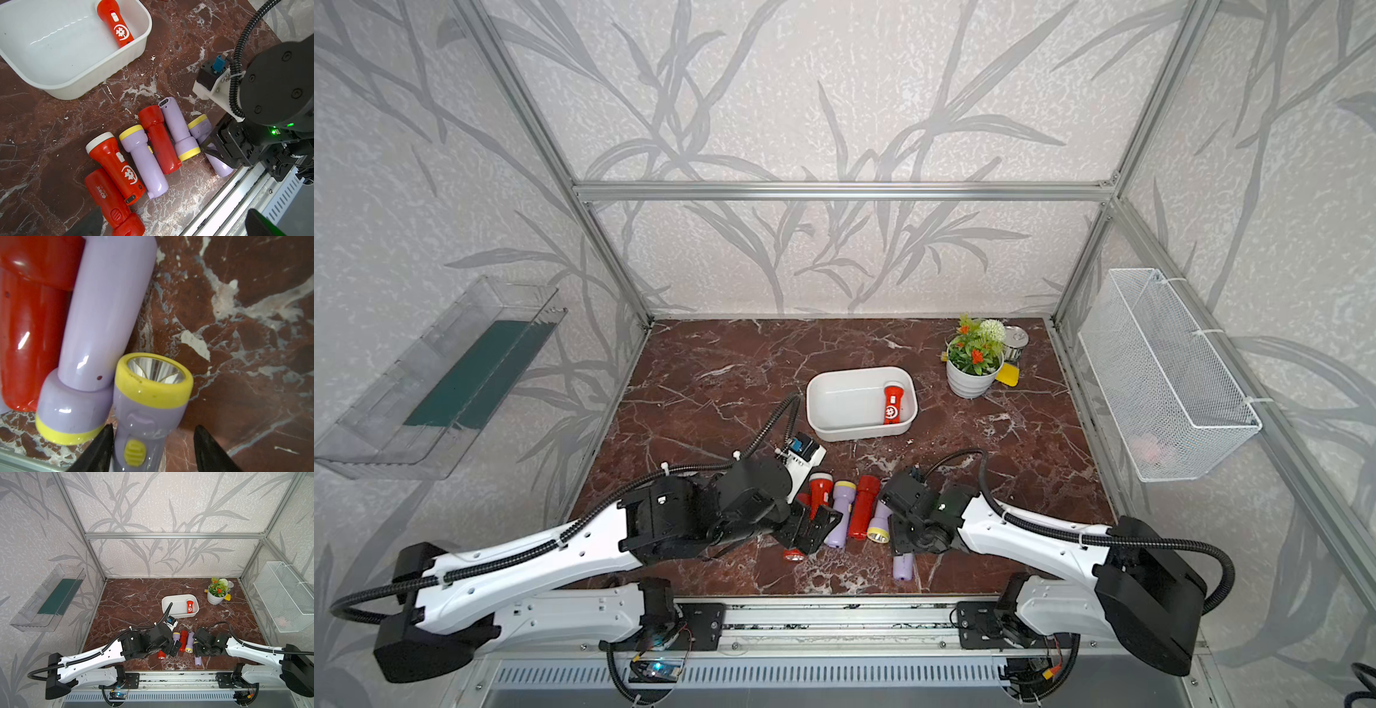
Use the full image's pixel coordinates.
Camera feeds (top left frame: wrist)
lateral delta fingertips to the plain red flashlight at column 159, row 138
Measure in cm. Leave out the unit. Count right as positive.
-2.3
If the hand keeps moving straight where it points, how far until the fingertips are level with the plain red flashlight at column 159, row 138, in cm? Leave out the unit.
17.7
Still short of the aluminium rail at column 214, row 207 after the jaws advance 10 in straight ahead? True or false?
False.
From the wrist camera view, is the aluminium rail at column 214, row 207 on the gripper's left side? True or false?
False.
